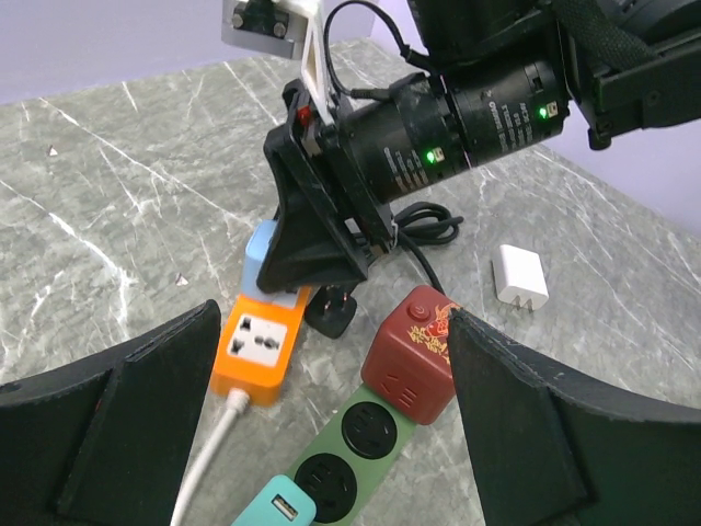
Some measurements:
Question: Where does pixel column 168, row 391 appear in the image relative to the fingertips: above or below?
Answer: below

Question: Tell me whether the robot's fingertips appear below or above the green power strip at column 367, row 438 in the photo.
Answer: above

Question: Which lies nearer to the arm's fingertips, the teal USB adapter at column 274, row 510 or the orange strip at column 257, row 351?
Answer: teal USB adapter

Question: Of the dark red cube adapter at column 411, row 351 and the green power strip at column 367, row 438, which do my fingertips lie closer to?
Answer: dark red cube adapter

